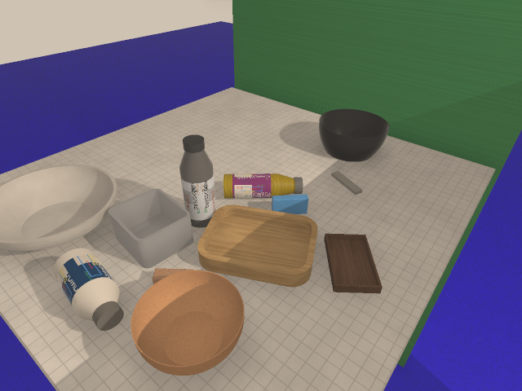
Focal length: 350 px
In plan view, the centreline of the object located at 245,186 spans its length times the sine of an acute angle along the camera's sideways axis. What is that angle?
~87°
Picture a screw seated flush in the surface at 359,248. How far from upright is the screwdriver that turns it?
~0°
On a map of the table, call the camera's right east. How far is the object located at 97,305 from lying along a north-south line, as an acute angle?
~43°
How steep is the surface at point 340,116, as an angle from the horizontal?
~82°
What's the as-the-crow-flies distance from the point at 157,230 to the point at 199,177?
~11.6 cm
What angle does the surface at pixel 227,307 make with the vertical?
~38°
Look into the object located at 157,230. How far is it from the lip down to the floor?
~4.8 cm
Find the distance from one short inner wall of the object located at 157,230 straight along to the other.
~8.7 cm
